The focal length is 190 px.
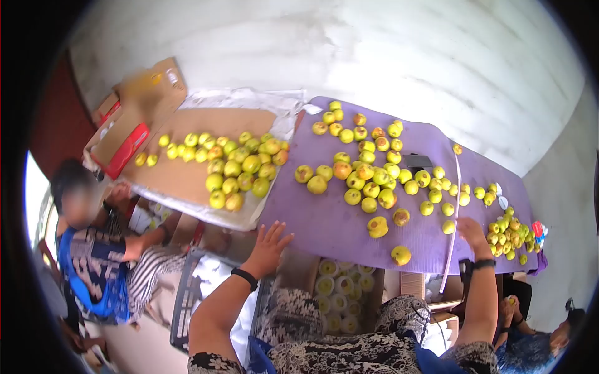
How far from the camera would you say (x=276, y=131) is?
0.82 meters

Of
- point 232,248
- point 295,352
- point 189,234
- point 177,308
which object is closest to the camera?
point 295,352

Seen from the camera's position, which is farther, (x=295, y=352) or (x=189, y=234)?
(x=189, y=234)

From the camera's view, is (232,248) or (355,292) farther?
(232,248)

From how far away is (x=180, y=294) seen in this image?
533mm

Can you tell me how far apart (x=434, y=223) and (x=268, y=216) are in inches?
24.74

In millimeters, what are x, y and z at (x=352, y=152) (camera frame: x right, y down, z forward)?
(150, -176, 796)

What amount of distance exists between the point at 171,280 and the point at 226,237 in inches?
19.30

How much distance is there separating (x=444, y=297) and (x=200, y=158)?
1381mm

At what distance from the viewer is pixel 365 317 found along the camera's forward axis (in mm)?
758

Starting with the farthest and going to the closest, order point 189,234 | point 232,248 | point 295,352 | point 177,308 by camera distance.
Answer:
point 232,248
point 189,234
point 177,308
point 295,352

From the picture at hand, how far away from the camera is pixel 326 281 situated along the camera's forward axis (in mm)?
685

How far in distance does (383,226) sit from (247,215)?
44.6cm

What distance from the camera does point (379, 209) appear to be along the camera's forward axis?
0.66 meters

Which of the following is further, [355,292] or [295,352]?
[355,292]

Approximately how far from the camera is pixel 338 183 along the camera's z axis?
0.69 m

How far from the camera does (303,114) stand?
90.4 cm

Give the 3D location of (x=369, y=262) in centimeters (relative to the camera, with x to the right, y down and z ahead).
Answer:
(16.4, 22.1, 56.8)

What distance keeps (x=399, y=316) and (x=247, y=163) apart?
701mm

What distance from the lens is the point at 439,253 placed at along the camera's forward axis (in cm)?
58.7

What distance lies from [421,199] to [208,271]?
93.9cm

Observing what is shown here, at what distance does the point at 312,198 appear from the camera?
662mm

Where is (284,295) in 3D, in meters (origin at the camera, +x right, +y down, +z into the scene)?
(-0.087, 0.269, 0.447)
